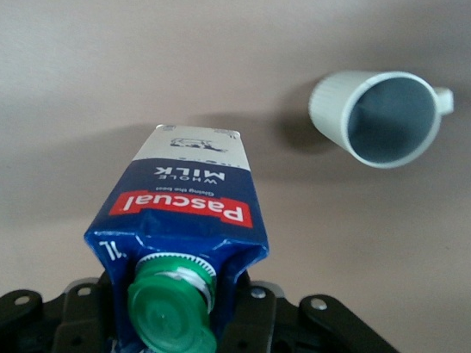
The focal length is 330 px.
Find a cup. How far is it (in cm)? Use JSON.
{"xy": [381, 115], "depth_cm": 35.5}
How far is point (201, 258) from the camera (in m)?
0.117
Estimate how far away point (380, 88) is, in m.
0.347
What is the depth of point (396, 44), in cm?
35.6
